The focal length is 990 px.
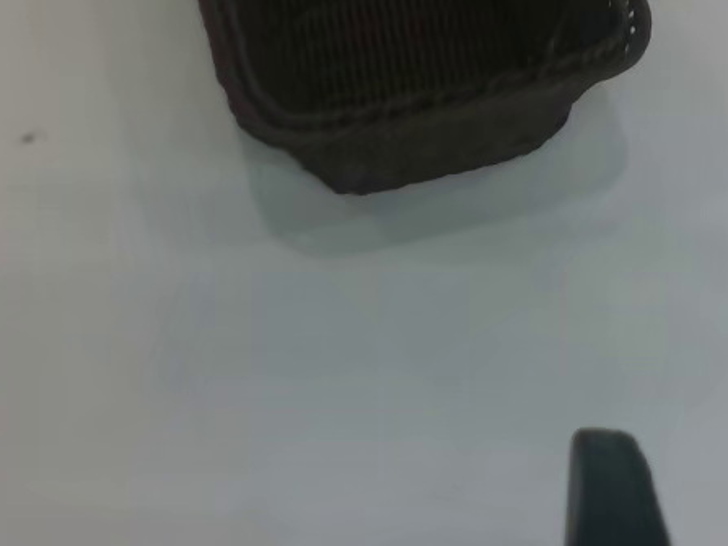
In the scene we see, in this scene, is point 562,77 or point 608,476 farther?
point 562,77

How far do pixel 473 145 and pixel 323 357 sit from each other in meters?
0.126

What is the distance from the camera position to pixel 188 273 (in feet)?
1.638

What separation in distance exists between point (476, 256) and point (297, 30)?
17.3cm

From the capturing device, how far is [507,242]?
50.6 centimetres

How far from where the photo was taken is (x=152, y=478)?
44.7cm

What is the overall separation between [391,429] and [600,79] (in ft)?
0.604

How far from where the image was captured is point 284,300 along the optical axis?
49.1 cm

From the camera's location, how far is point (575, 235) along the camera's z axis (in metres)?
0.507

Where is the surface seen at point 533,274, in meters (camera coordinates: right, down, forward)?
(0.085, 0.001, 0.496)

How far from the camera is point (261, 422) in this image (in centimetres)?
45.9

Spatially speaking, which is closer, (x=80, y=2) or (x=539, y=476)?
(x=539, y=476)

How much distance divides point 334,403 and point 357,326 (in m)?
0.041

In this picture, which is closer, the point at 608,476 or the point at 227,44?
the point at 608,476

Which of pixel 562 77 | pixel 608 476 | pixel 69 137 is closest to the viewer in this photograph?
pixel 608 476

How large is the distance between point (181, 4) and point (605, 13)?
26.4 centimetres

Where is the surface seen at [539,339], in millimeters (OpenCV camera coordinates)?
(85, 32, 477)

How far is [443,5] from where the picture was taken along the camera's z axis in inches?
22.59

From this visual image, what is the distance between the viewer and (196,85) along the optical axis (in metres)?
0.559

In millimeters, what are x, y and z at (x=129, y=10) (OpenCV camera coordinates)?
(-137, -153, 587)

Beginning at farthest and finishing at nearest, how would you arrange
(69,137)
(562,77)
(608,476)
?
(69,137) → (562,77) → (608,476)

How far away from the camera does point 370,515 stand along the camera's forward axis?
1.432ft

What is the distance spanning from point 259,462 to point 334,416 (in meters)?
0.039
